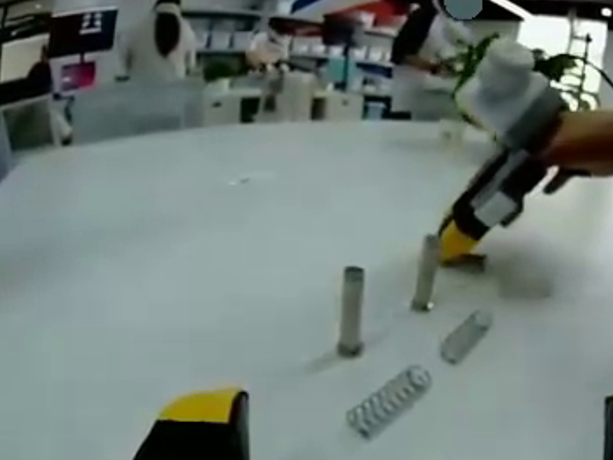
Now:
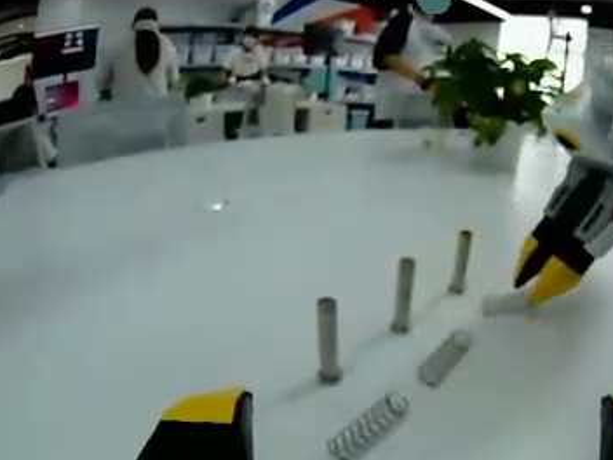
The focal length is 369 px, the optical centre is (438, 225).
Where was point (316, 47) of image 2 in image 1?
[335, 38]
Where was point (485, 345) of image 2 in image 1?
[505, 327]
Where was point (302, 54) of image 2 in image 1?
[320, 44]
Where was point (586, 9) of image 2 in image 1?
[606, 12]
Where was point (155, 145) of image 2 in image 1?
[173, 125]
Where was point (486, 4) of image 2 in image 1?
[507, 2]
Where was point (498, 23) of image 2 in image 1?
[518, 22]
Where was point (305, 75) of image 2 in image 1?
[322, 65]
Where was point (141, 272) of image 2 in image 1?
[158, 243]
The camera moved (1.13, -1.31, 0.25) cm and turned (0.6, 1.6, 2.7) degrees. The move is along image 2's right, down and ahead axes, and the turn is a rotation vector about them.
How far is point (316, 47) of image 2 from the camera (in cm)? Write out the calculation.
In image 1: (335, 38)
Lens distortion: too large to triangulate
Depth ~ 389.7 cm
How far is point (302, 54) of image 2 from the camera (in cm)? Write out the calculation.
In image 1: (320, 44)
Lens distortion: too large to triangulate
Depth ~ 390.5 cm
